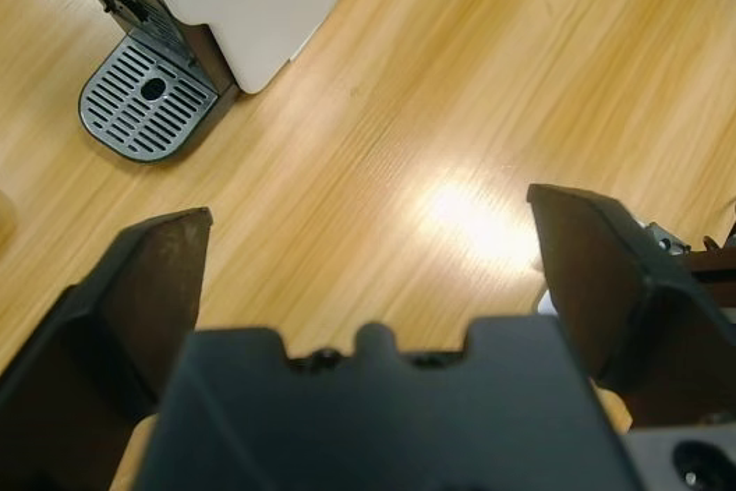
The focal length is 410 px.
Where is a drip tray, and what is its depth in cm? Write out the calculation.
Pixel: (141, 106)
Edge pixels: (95, 74), (189, 136)
Apparent size = sqrt((189 - 95)^2 + (136 - 74)^2) = 113 px
Physical size ≈ 8.4 cm
Depth = focal length * physical size / apparent size = 410 * 8.4 / 113 = 30.5 cm
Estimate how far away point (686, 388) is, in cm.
7.1
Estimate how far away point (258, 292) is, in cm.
31.4
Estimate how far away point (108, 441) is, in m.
0.08
